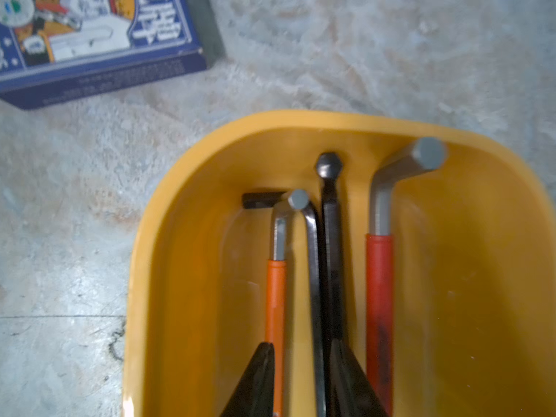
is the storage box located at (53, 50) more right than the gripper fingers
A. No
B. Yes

A

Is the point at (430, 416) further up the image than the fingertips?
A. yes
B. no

B

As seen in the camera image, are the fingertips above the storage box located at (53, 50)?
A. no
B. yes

A

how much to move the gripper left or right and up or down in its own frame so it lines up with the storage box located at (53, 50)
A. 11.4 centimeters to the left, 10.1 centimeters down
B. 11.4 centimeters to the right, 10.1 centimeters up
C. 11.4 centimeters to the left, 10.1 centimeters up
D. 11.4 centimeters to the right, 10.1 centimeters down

C

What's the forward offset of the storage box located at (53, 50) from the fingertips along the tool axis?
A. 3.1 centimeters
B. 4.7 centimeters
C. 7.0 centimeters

C

